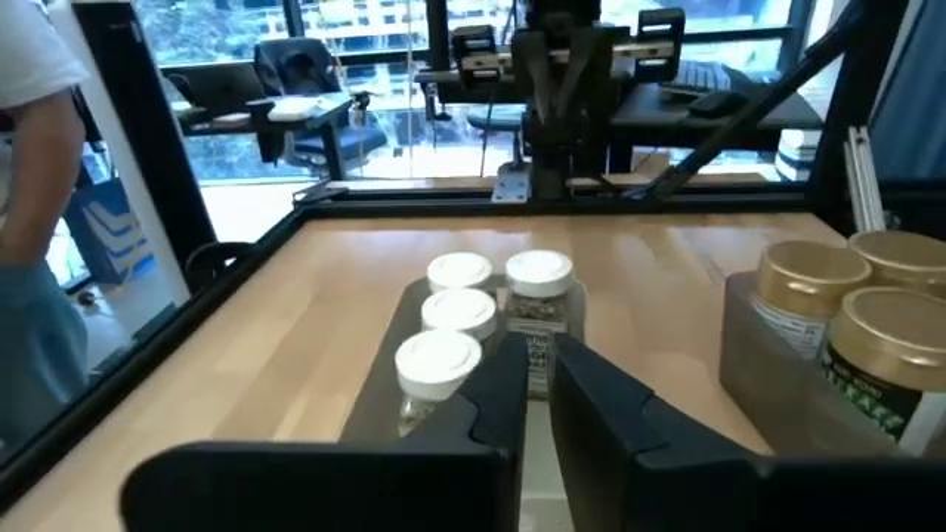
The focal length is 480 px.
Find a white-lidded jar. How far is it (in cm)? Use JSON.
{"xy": [458, 309], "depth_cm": 28.5}
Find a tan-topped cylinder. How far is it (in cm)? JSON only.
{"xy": [881, 359], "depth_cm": 23.3}
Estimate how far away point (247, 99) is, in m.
2.041
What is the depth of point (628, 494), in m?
0.057
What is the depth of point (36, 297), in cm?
83.5
